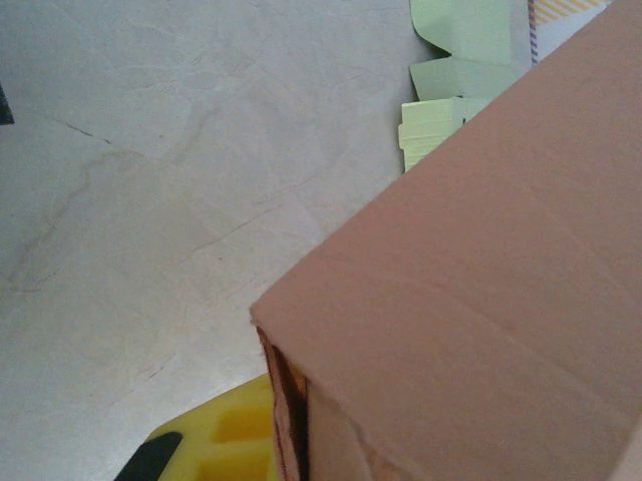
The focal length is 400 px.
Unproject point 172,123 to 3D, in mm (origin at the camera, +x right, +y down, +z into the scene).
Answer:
(-70, -58, 192)

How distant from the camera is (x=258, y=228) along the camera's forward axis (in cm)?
23.0

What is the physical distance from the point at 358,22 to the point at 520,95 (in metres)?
0.261

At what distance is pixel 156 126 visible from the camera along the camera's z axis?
18.7 cm

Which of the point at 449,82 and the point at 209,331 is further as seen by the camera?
the point at 449,82

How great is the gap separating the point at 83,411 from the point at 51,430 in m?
0.012

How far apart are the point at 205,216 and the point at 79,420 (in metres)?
0.107

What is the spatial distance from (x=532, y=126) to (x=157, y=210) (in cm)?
16.9

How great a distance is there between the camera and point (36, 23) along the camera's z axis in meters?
0.153

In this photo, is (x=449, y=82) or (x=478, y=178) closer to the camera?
(x=478, y=178)

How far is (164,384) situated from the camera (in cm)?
19.3

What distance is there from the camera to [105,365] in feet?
0.572

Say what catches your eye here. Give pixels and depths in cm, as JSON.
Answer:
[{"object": "box", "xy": [482, 301], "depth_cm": 4.7}]

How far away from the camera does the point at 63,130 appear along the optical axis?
16.0 cm

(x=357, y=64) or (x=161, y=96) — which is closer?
(x=161, y=96)

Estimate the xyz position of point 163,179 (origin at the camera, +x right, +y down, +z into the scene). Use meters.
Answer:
(-0.074, -0.030, 0.190)

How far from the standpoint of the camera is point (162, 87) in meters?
0.188

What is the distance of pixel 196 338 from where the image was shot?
0.671 feet
